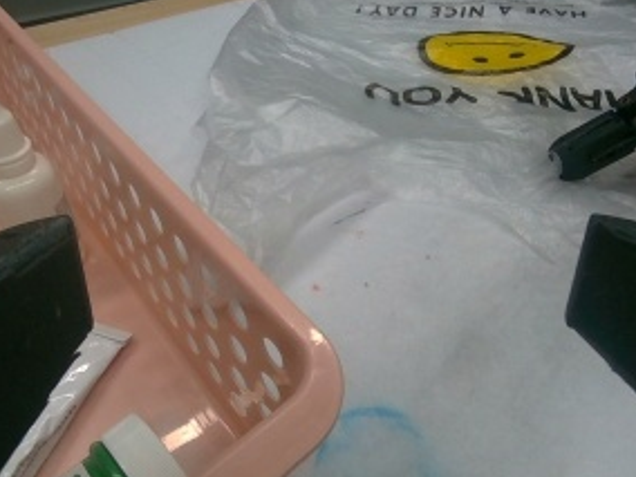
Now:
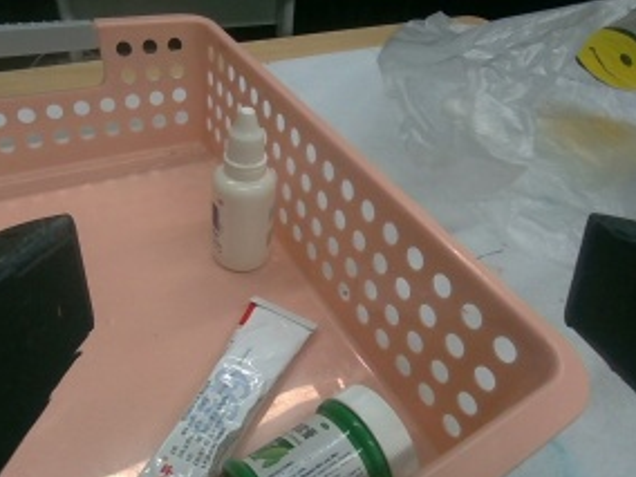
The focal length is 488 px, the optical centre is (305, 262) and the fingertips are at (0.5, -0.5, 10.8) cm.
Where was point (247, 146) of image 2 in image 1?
out of view
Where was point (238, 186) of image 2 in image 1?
[5, 186]
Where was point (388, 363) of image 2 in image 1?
[205, 370]
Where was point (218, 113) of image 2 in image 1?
[15, 98]
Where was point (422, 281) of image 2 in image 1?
[194, 277]
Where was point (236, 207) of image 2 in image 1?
[5, 210]
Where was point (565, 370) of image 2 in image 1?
[315, 377]
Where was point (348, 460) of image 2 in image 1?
out of view
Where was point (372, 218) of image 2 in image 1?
[139, 205]
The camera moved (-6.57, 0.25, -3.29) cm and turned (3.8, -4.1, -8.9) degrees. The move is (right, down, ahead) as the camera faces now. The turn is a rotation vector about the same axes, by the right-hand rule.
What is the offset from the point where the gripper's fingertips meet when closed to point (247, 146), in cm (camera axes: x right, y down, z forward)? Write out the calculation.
In image 1: out of view, so can't triangulate
Estimated depth: about 21.2 cm
Right of the camera = (x - centre x) * depth / focal length = (247 - 305) * 21.2 / 488 = -2.5 cm
Down from the camera = (y - centre y) * depth / focal length = (146 - 262) * 21.2 / 488 = -5.0 cm
From the fingertips = (right, down, depth) - fingertips = (-2.5, -5.0, 21.2) - (0.5, -0.5, 10.8) = (-3.0, -4.5, 10.4) cm
Is that point where the fingertips would close? no
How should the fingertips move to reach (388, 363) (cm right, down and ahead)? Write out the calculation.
In image 1: (205, 370)
Lens distortion: small
With the camera's turn undone = (205, 370) rotated by (-3.8, 4.1, 8.9) degrees = (222, 388)
Shift in x = 222 - 388 = -166 px
Pixels from centre = 222 - 305 = -83 px
Depth = (focal length * move right - pixels from centre * move ahead) / shift = (488 * (-6.57) - (-83) * (-3.29)) / (-166) = (-3206.16 - 273.07) / (-166) = -3479.23 / (-166) = 21.0 cm
Right of the camera = (x - centre x) * depth / focal length = (388 - 305) * 21.0 / 488 = 3.6 cm
Down from the camera = (y - centre y) * depth / focal length = (363 - 262) * 21.0 / 488 = 4.3 cm
From the fingertips = (right, down, depth) - fingertips = (3.6, 4.3, 21.0) - (0.5, -0.5, 10.8) = (3.1, 4.8, 10.2) cm
Is that point where the fingertips would close? no
